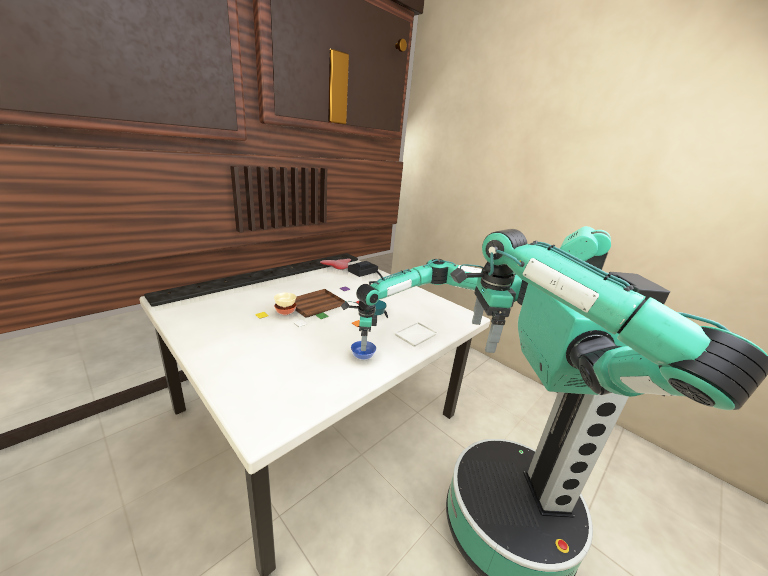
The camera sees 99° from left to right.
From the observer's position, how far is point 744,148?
157.2 centimetres

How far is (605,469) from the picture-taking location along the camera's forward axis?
6.282 ft

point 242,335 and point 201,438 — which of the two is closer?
point 242,335

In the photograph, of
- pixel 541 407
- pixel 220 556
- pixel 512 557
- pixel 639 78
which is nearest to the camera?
pixel 512 557

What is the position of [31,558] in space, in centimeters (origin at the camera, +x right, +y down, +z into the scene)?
(-138.7, 106.5, 129.7)

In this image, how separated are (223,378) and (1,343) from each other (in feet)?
8.367

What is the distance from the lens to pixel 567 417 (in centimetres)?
125.5

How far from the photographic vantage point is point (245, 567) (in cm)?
133.3

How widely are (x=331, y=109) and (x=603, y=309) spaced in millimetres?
2068

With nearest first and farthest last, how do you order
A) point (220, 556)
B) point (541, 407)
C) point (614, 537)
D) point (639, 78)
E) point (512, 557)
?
point (512, 557)
point (220, 556)
point (614, 537)
point (639, 78)
point (541, 407)

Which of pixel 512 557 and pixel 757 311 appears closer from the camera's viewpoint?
pixel 512 557

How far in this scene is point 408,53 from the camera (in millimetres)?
2418

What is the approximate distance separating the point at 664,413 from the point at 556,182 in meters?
1.597

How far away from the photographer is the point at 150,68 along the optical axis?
1.447 m

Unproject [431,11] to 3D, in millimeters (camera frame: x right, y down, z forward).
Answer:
(362, -2109, 2513)

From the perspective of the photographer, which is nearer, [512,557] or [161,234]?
[512,557]

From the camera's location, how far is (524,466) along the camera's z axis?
1.569 metres

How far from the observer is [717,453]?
1903mm

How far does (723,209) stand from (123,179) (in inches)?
115.35

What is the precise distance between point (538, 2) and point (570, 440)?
2462 mm

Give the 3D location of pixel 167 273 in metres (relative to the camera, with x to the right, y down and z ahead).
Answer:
(-1.222, -0.082, 1.859)

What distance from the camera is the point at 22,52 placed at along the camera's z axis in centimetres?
119.2

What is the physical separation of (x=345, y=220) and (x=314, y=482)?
174.4 centimetres
